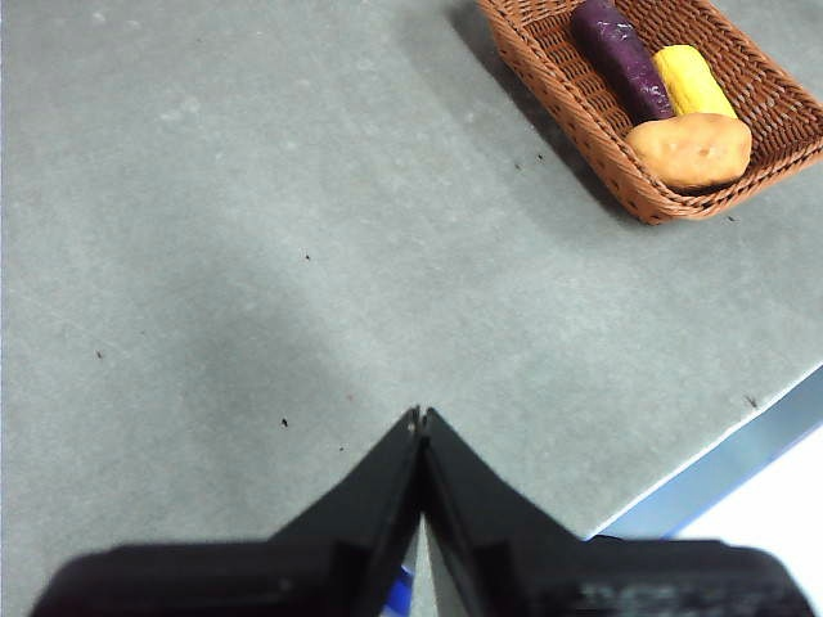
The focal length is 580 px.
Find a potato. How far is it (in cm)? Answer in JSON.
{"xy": [692, 151], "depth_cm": 40.8}
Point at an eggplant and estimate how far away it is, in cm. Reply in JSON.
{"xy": [605, 32], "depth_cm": 48.8}
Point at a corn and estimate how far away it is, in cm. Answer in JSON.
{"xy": [696, 93], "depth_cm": 46.1}
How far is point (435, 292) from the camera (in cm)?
41.5
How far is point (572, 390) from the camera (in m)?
0.393
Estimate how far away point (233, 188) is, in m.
0.434
